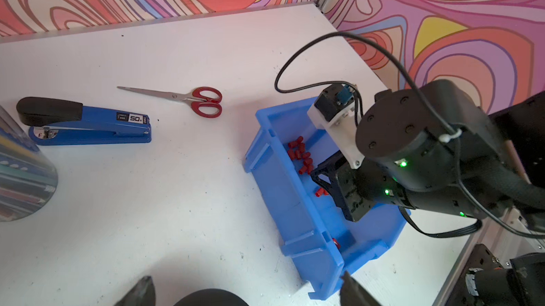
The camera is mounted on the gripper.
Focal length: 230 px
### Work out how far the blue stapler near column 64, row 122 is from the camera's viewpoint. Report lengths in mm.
296 mm

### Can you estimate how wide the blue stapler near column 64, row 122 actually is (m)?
0.054 m

